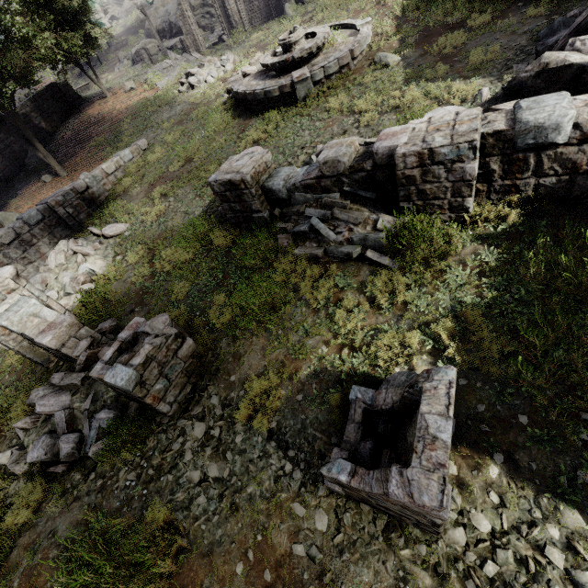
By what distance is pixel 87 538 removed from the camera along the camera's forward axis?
13.7 feet

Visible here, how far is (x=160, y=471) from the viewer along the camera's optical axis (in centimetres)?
509

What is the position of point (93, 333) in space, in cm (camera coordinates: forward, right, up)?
(748, -511, -102)

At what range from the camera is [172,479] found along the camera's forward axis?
16.0ft

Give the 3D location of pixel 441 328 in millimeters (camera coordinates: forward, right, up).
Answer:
(4617, 2316, -541)

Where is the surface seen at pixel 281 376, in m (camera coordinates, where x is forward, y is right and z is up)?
(5.26, -0.22, -1.47)

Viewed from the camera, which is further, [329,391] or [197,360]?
[197,360]

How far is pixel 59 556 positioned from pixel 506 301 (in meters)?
7.81

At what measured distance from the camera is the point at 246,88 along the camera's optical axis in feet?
39.0

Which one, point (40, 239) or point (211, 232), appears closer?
point (211, 232)

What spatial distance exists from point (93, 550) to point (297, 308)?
482cm

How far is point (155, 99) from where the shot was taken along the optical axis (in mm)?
19766

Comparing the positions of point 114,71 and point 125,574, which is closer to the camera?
point 125,574

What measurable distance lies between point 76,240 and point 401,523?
1366cm

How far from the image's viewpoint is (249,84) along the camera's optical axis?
12.8m

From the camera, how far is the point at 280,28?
59.7 ft

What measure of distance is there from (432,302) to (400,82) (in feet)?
26.3

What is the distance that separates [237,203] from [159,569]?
711 cm

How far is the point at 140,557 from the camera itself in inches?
160

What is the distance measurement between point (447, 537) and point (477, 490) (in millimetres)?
660

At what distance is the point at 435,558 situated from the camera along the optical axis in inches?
138

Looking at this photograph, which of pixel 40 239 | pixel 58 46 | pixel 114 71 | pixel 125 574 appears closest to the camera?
pixel 125 574

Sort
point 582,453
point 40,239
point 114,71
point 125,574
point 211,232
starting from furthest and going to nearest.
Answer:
point 114,71
point 40,239
point 211,232
point 125,574
point 582,453
